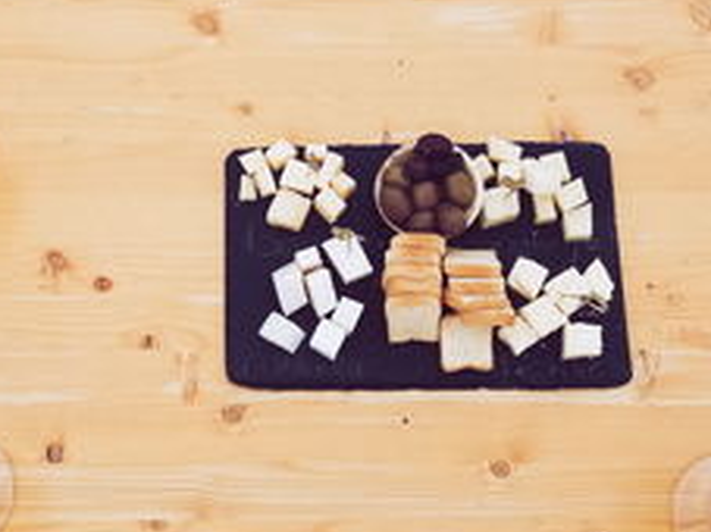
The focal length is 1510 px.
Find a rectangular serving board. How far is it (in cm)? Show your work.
Position in the image: (371, 330)
Endpoints: (223, 298), (621, 283)
Size in the image = √((621 - 223)² + (298 - 283)²) = 398 px
True size ≈ 25.2 cm
Distance = focal length × true size / size in the image = 1510 × 25.2 / 398 = 95.6 cm
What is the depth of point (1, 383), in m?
0.953
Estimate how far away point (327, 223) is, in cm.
98.1
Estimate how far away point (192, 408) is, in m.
0.947
